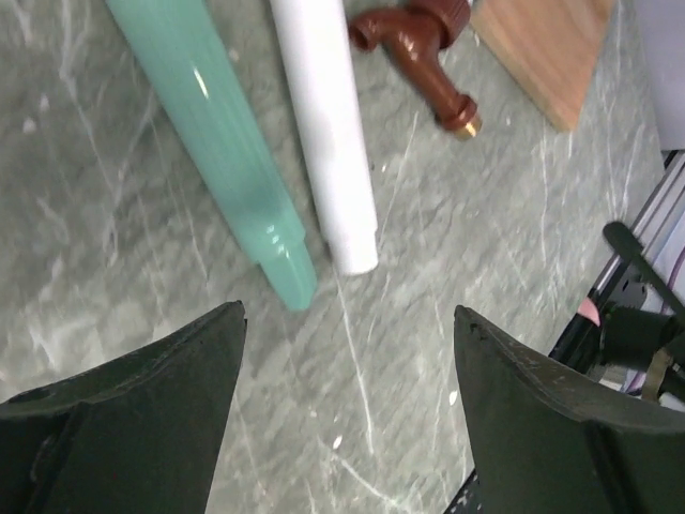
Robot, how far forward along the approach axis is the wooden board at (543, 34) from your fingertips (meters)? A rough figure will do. 0.28
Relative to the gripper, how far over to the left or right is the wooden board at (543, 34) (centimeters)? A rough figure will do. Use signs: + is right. 14
